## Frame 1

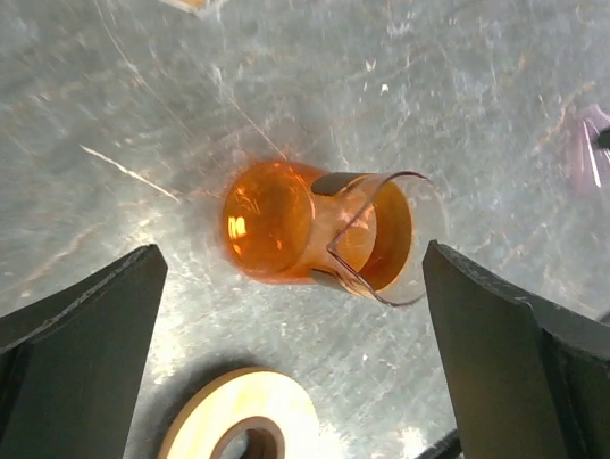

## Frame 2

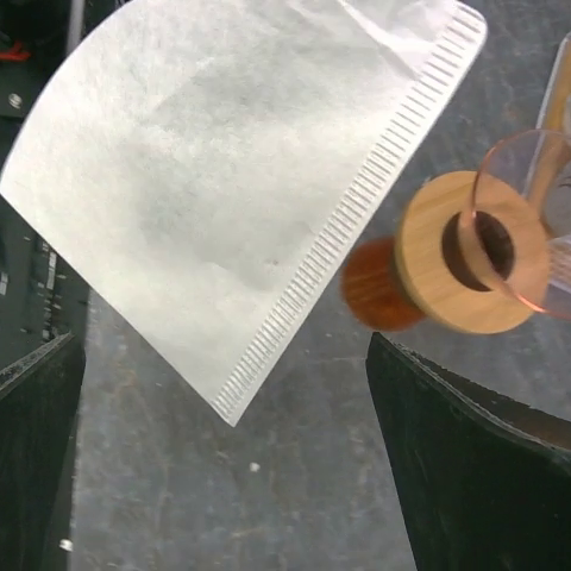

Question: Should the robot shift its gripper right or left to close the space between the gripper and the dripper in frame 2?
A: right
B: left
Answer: A

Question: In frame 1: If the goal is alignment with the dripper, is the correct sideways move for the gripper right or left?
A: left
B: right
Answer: A

